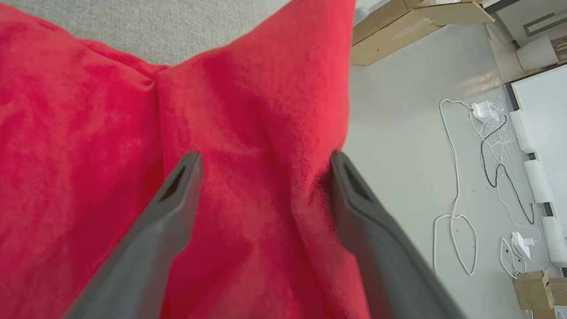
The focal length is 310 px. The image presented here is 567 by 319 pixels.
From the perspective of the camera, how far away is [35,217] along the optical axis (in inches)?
3.83

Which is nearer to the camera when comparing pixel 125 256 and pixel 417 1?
pixel 125 256

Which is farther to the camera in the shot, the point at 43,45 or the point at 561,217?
the point at 561,217

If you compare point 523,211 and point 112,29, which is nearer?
point 112,29

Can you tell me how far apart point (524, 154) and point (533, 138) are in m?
0.15

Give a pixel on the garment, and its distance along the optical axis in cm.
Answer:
(58, 161), 10.4 cm

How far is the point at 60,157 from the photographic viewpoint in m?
0.10

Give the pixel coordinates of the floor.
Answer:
(414,131)

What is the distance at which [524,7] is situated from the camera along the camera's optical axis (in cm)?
328.8

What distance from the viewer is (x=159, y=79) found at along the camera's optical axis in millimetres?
137

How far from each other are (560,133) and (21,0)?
3476mm

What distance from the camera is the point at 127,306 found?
2.36 inches

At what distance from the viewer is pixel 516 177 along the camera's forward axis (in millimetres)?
2487

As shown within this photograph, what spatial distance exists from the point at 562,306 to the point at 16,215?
2.37 metres

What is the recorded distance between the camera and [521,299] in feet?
6.03

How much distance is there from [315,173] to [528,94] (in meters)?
3.54

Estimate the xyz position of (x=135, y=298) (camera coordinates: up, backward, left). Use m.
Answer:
(-0.029, -0.062, 0.031)

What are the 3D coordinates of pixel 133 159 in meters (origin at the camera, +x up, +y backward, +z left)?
(0.000, -0.126, 0.064)

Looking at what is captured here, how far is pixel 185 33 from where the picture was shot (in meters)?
0.18
